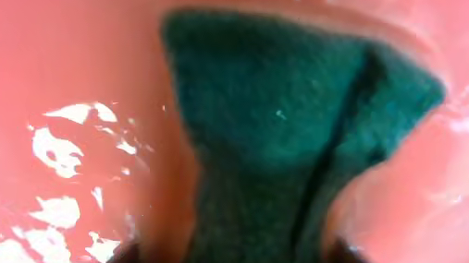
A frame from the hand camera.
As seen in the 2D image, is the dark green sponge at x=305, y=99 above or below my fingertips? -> Above.
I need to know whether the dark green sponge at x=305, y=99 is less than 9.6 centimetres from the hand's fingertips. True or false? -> True.
